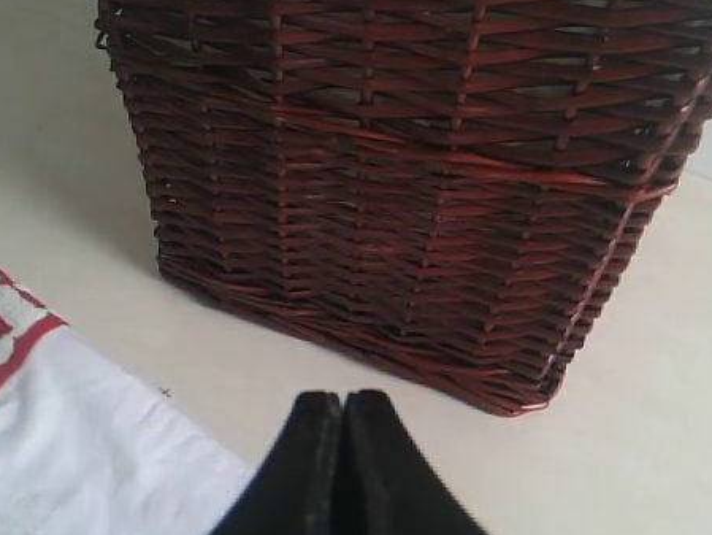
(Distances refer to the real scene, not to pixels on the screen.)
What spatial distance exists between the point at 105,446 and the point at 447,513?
0.416 m

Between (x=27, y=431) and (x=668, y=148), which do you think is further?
(x=27, y=431)

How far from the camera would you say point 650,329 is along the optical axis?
0.562 meters

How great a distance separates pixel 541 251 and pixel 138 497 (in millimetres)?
262

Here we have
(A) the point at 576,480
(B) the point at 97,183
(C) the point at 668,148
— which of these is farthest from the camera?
(B) the point at 97,183

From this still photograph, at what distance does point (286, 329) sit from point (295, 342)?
1.1 cm

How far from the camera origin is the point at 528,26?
0.963 feet

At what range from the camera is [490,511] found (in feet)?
1.531

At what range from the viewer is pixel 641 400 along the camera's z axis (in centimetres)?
52.5

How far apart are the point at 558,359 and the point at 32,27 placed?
561mm

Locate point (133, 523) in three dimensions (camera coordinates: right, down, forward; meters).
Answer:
(-0.123, 0.141, 0.439)

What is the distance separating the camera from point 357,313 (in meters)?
0.489

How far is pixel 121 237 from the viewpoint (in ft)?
1.876

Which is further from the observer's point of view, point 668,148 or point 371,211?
point 371,211

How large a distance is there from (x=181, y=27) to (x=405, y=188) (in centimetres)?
12.9

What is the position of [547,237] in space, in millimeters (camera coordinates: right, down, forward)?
(93, -15, 380)

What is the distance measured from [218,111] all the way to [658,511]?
34.4cm

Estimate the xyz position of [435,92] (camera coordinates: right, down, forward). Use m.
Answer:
(0.034, -0.074, 0.329)

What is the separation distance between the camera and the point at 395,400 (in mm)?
507

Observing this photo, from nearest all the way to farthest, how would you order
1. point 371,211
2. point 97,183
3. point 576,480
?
1. point 371,211
2. point 576,480
3. point 97,183

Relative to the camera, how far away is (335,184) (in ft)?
1.307

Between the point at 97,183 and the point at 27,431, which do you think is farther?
the point at 97,183

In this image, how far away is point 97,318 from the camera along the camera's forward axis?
52.6 centimetres
